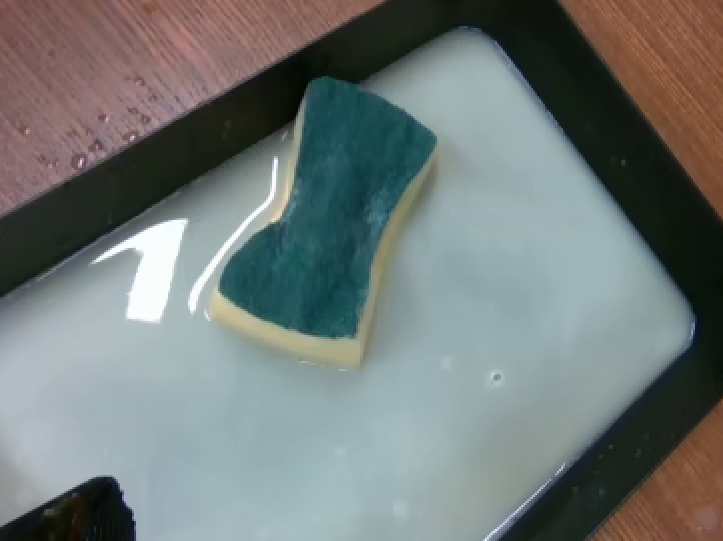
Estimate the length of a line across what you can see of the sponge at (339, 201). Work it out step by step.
Actual span ≈ 9.4 cm
Endpoints: (279, 348), (382, 100)
Apparent span = √((382 − 279)² + (348 − 100)²) = 269 px
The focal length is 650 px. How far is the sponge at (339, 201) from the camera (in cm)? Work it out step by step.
Distance from the camera = focal length × actual span ÷ apparent span = 650 × 9.4 ÷ 269 = 22.7 cm
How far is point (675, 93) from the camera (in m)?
0.31
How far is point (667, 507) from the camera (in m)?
0.27
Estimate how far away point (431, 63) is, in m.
0.28
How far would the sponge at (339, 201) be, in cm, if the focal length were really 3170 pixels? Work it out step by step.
Distance from the camera = focal length × actual span ÷ apparent span = 3170 × 9.4 ÷ 269 = 110.8 cm
